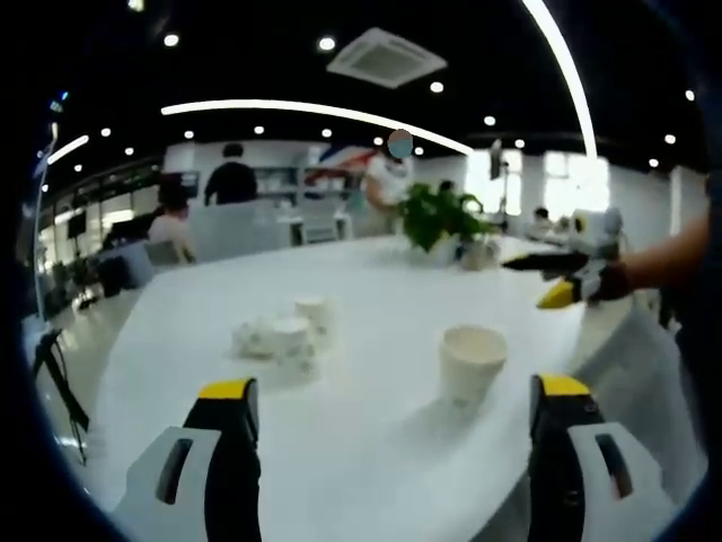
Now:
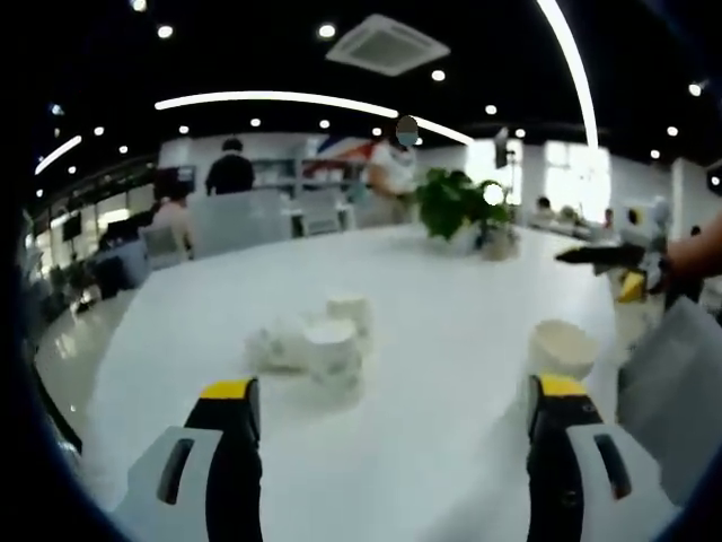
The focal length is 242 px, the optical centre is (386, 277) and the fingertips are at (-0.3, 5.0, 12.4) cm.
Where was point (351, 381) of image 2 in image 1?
[304, 365]
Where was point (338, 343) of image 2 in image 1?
[292, 333]
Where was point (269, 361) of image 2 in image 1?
[248, 349]
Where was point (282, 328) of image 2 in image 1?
[261, 323]
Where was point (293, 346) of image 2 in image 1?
[266, 336]
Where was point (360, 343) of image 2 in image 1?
[315, 338]
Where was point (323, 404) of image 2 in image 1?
[284, 383]
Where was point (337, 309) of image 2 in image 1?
[304, 310]
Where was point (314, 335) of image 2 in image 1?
[276, 326]
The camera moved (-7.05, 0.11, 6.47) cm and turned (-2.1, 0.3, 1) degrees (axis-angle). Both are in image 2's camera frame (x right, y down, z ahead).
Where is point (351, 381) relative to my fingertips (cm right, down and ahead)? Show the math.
Match in image 1: (304, 365)
Lens distortion: too large to triangulate
Depth: about 22.3 cm
Right of the camera: about -3.5 cm
Down from the camera: about 10.3 cm
From the fingertips = (right, down, depth) - fingertips = (-3.5, 10.3, 22.3) - (-0.3, 5.0, 12.4) = (-3.2, 5.3, 9.9) cm
Would the fingertips close on that exact spot? no
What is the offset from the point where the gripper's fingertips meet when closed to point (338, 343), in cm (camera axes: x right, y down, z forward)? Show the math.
Match in image 1: (292, 333)
Lens distortion: too large to triangulate
Depth: about 20.5 cm
Right of the camera: about -4.2 cm
Down from the camera: about 5.8 cm
From the fingertips = (right, down, depth) - fingertips = (-4.2, 5.8, 20.5) - (-0.3, 5.0, 12.4) = (-3.9, 0.8, 8.1) cm
Would the fingertips close on that exact spot? no
